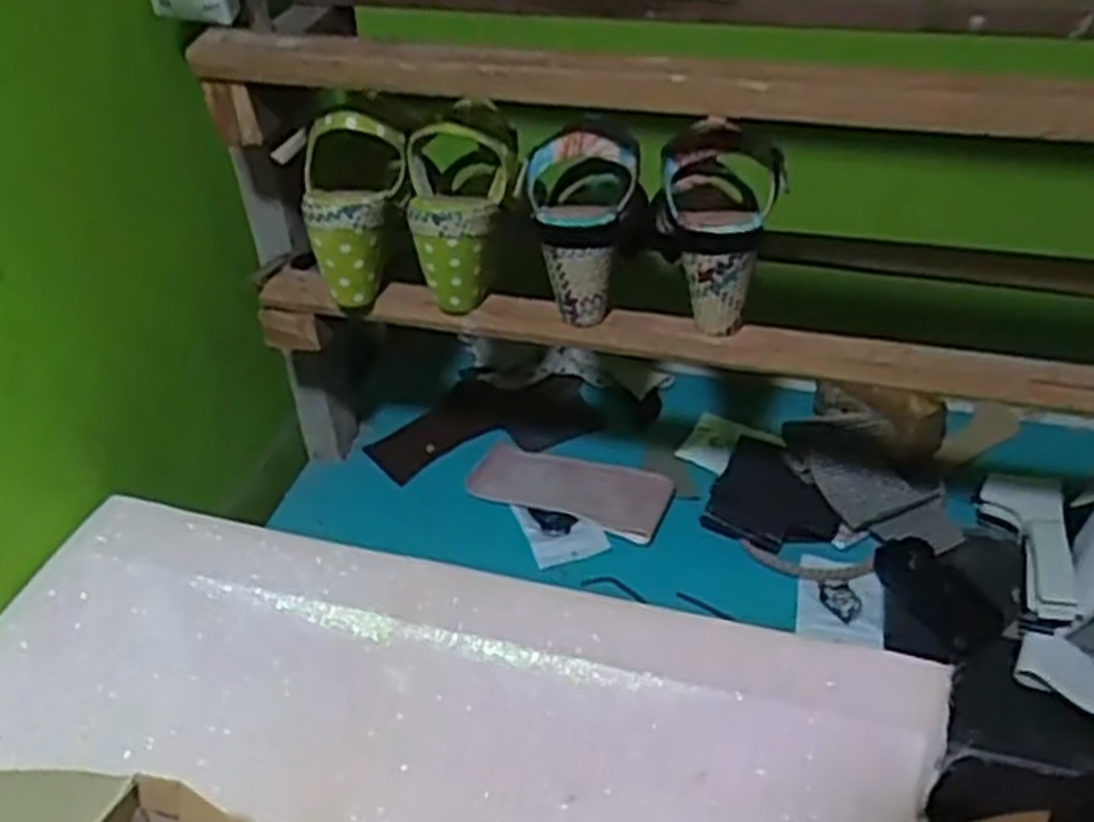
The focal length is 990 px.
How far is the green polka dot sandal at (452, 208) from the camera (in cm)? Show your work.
Edges: (459, 123), (456, 315)
True size ≈ 14.4 cm
Apparent size = sqrt((459 - 456)^2 + (315 - 123)^2) = 192 px
Distance = focal length * true size / apparent size = 990 * 14.4 / 192 = 74.2 cm
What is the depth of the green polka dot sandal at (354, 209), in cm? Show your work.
Edges: (360, 112), (341, 309)
True size ≈ 15.0 cm
Apparent size = sqrt((360 - 341)^2 + (309 - 112)^2) = 198 px
Distance = focal length * true size / apparent size = 990 * 15.0 / 198 = 75.0 cm
